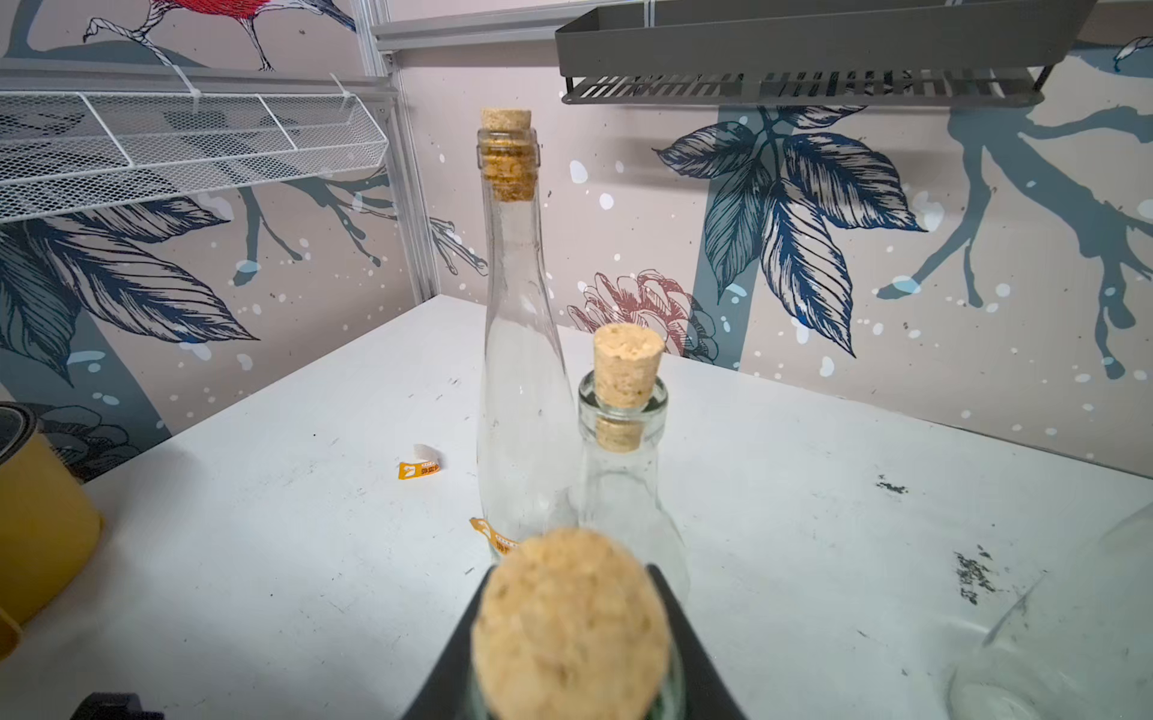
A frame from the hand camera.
| grip width for the cork at [510, 161] | 2.7 cm. |
